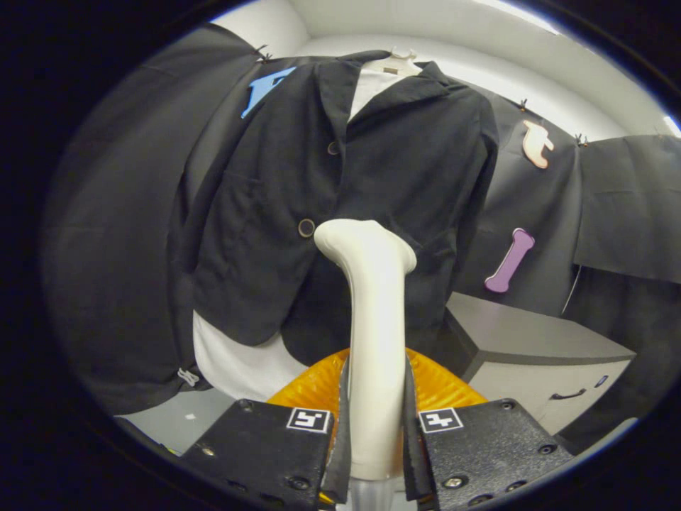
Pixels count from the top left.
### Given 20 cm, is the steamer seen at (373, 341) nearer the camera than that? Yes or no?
yes

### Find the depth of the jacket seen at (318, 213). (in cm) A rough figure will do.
27 cm

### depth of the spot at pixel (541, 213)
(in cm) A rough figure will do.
67 cm

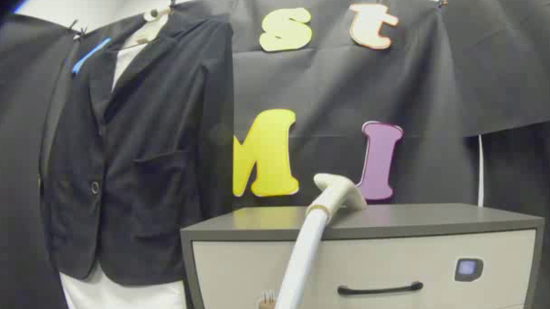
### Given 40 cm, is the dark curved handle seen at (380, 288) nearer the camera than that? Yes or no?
yes

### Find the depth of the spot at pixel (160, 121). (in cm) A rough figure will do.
50 cm

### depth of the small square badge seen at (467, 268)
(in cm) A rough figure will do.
30 cm

